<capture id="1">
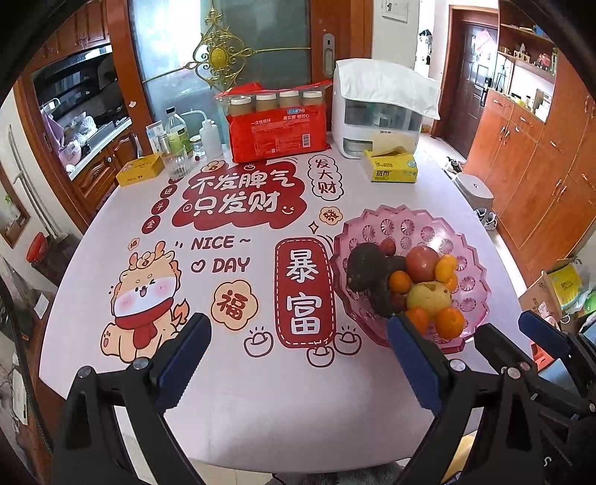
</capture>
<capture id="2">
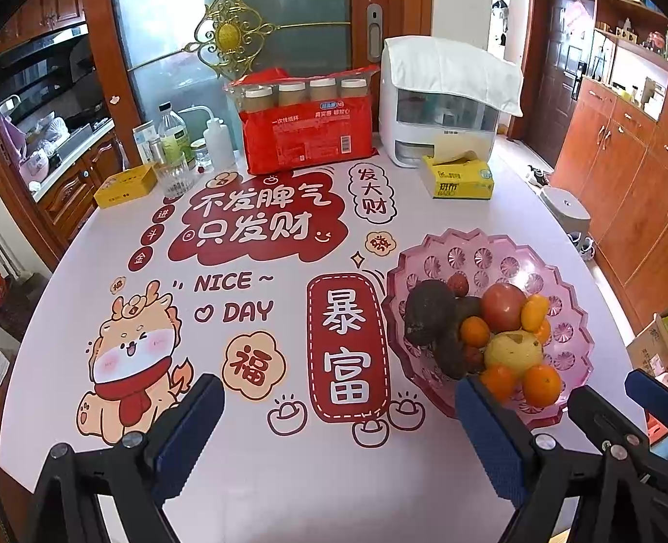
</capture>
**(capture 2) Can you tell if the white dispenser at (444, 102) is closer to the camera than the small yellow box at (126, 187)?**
Yes.

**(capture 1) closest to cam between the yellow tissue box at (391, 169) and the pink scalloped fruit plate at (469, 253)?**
It's the pink scalloped fruit plate.

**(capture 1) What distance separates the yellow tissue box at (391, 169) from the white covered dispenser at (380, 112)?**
Roughly 17.2 centimeters.

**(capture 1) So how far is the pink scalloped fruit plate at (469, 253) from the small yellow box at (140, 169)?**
About 92.9 centimeters apart.

